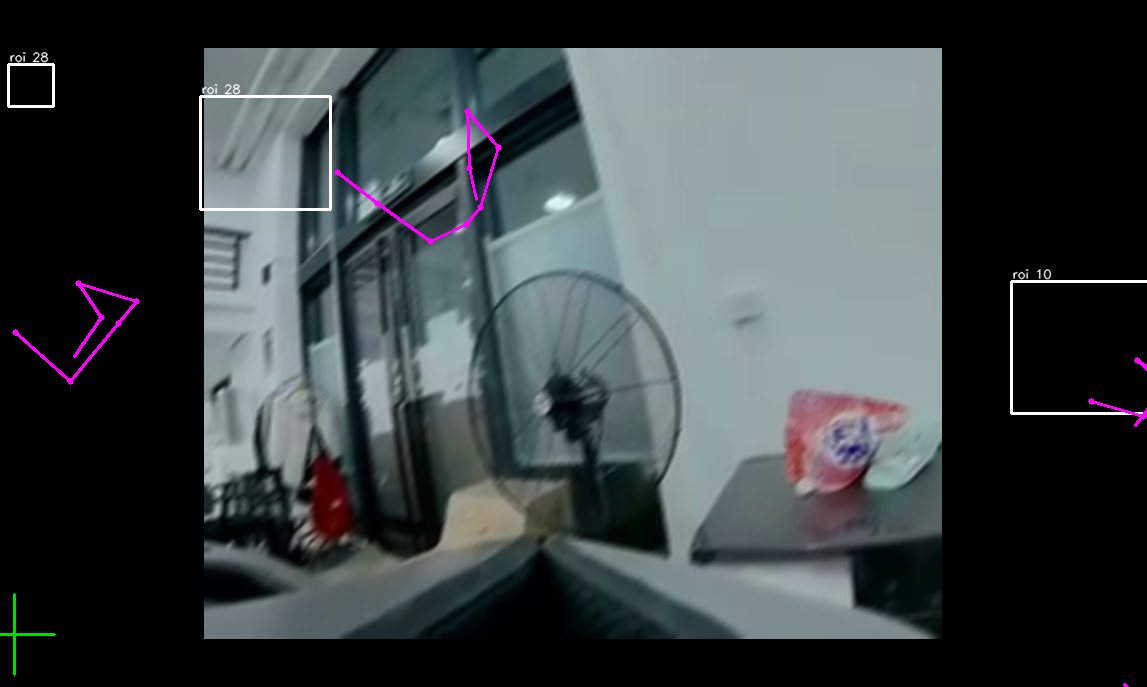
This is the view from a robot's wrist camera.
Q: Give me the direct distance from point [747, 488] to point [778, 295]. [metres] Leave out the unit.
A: 0.7
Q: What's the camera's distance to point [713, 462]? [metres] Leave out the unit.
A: 1.2
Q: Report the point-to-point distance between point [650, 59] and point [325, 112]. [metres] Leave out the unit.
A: 4.0
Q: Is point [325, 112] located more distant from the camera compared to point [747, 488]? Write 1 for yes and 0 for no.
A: 1
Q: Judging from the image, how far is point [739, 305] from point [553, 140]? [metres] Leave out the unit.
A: 1.5
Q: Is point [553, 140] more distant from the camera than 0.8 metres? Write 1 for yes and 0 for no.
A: 1
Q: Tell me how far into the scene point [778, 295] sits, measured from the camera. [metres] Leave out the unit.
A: 1.1
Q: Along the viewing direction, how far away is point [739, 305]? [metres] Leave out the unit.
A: 1.2
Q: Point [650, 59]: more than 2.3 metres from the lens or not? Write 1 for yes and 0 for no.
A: 0
